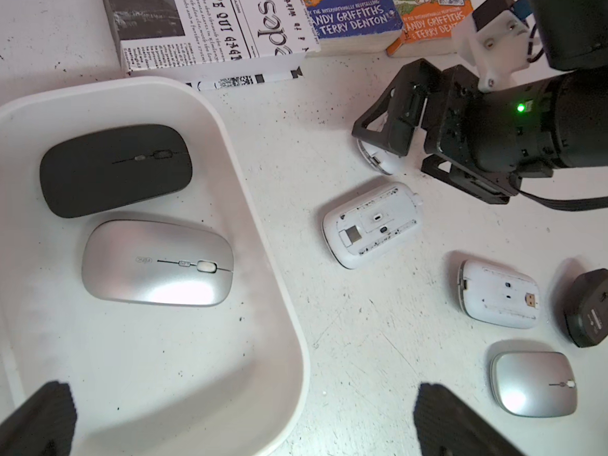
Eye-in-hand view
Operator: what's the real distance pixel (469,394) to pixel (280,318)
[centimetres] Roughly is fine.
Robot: 23 cm
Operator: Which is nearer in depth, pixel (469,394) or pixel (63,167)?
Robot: pixel (63,167)
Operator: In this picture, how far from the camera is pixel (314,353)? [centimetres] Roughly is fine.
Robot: 31 cm
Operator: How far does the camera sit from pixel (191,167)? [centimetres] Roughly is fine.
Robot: 27 cm
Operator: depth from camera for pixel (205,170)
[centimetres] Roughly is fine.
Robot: 29 cm
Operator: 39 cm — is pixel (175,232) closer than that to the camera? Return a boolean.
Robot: true
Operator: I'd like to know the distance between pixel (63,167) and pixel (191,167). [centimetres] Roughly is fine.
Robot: 9 cm
